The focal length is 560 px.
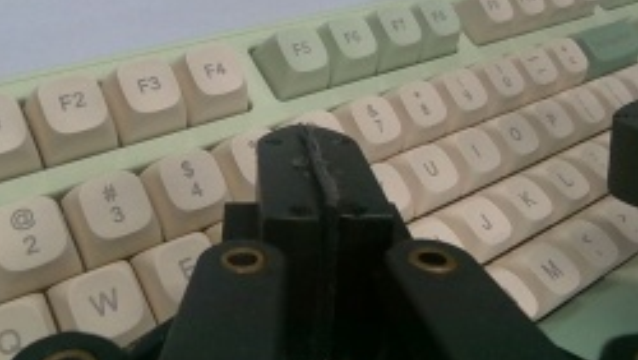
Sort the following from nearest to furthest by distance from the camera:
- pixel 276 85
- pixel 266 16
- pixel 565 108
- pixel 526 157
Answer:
pixel 276 85 < pixel 526 157 < pixel 565 108 < pixel 266 16

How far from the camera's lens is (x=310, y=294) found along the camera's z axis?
7.9cm

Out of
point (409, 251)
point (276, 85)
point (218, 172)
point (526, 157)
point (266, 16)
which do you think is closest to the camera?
point (409, 251)

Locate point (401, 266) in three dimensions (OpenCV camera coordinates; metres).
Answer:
(0.010, 0.011, 0.074)

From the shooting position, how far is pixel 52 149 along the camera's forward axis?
0.390 feet

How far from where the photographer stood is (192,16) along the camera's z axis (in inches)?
8.14

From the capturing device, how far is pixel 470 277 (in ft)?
0.240

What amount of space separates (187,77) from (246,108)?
0.020 metres

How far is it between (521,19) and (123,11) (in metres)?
0.146

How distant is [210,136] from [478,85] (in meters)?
0.088

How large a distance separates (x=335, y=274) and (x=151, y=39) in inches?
5.71

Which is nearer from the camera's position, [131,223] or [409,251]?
[409,251]

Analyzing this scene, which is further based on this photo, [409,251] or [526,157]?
[526,157]

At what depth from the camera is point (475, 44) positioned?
8.08 inches

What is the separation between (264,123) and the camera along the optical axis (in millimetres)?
151

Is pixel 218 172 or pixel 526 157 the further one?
pixel 526 157

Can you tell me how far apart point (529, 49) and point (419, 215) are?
3.36 inches

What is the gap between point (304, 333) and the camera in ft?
0.263

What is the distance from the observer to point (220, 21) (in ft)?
0.690

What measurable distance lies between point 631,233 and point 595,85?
60 millimetres

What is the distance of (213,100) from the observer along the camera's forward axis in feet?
0.459

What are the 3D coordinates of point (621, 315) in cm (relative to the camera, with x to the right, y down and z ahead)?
(7.9, 3.6, 15.9)

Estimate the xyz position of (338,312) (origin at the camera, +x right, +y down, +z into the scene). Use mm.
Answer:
(2, 19, 80)
